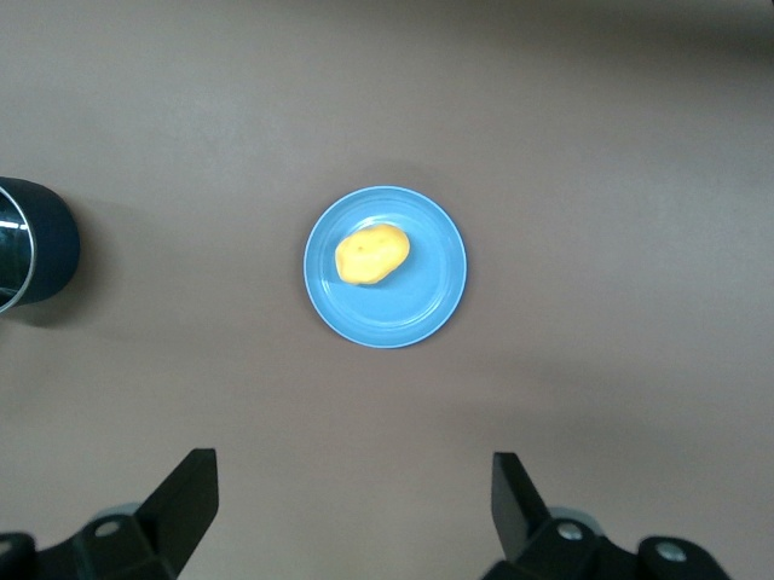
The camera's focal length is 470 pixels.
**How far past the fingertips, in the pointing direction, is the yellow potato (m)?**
0.387 meters

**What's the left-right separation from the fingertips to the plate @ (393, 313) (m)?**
right by 0.019 meters

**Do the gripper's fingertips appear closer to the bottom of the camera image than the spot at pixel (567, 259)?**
yes

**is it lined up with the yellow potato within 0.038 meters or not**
no

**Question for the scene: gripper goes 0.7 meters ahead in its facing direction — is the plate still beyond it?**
no

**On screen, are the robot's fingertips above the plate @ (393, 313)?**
no

